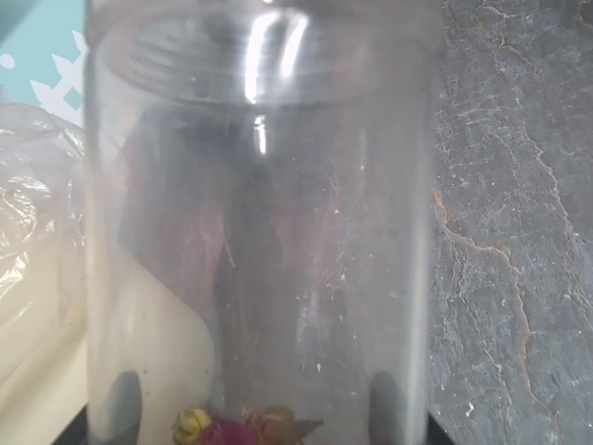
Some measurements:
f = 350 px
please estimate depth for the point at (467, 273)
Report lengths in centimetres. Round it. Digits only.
30
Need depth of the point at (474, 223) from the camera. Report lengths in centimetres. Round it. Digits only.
31
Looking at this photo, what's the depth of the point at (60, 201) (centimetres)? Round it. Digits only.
16
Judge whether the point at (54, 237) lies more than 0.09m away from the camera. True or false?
True.
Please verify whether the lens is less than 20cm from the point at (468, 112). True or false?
False.
